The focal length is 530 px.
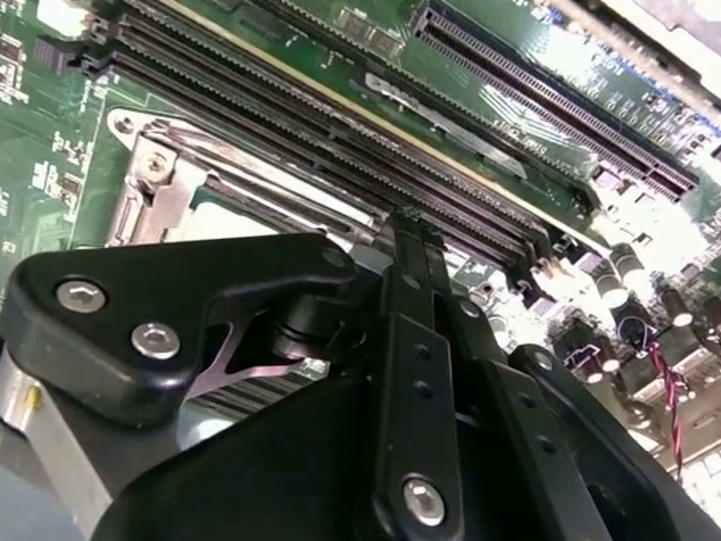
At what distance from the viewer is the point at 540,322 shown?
190 mm

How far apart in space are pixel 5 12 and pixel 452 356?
0.465 feet

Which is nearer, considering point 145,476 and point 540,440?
point 145,476

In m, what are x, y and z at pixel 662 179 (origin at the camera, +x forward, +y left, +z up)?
(0.143, -0.083, 0.025)

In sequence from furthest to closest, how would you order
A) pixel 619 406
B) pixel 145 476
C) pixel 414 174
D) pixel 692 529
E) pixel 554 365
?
1. pixel 619 406
2. pixel 414 174
3. pixel 554 365
4. pixel 692 529
5. pixel 145 476

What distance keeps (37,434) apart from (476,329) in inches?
3.27

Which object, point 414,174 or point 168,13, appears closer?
point 168,13

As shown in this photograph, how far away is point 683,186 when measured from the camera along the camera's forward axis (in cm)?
14.3

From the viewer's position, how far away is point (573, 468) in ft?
0.26

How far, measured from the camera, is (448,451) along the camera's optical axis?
0.07m

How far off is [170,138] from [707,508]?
20.3cm

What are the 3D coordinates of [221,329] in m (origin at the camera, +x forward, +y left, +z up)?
(0.095, 0.025, -0.011)

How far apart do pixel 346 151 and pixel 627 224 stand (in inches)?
3.57

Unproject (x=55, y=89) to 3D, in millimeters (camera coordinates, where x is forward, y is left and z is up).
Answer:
(148, 86, 51)

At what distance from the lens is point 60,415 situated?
68 mm

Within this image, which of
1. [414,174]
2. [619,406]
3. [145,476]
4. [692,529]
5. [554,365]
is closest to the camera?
[145,476]

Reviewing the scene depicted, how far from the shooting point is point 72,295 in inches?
2.86

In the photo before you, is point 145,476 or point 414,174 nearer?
point 145,476

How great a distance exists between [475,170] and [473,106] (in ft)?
0.06

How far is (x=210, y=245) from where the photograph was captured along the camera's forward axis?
3.83 inches

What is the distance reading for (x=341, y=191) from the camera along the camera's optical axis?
16.1cm

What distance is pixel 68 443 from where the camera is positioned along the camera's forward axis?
2.66 inches

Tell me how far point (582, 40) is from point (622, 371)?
0.411 ft
